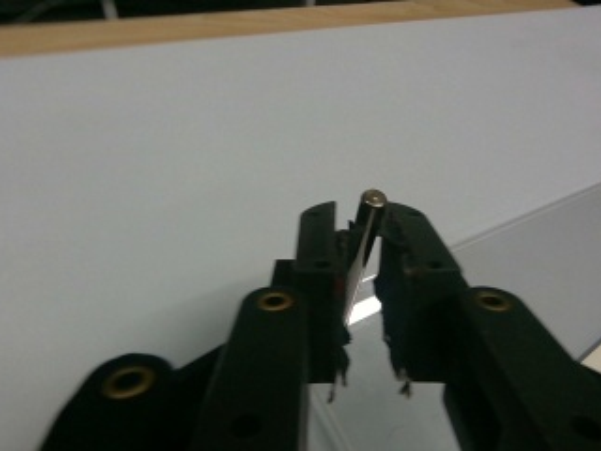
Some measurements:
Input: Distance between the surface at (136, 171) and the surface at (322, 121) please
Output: Approx. 0.103 m.
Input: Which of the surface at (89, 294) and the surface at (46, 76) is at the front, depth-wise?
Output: The surface at (89, 294).
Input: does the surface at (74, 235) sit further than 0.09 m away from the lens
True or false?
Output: True.
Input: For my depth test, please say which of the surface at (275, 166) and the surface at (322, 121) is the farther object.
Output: The surface at (322, 121).
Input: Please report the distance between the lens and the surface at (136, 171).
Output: Approx. 0.189 m.
